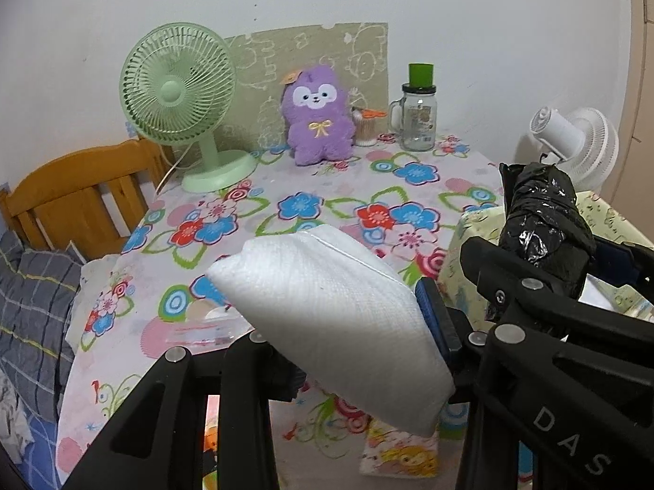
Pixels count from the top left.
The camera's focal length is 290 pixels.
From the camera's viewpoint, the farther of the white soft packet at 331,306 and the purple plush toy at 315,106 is the purple plush toy.
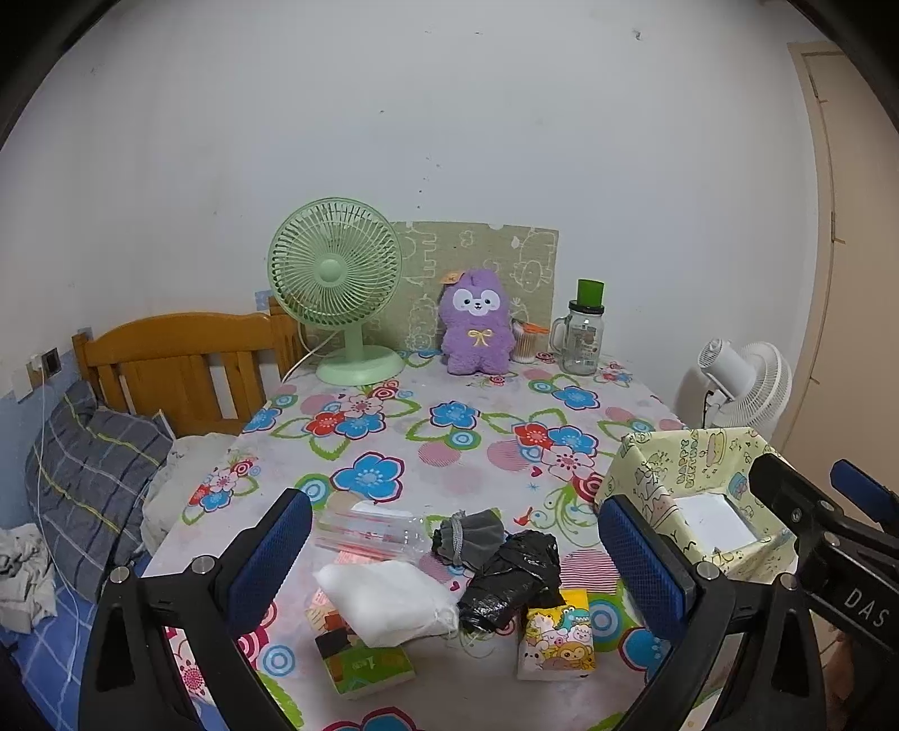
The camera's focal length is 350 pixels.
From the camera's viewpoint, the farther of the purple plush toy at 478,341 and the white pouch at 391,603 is the purple plush toy.
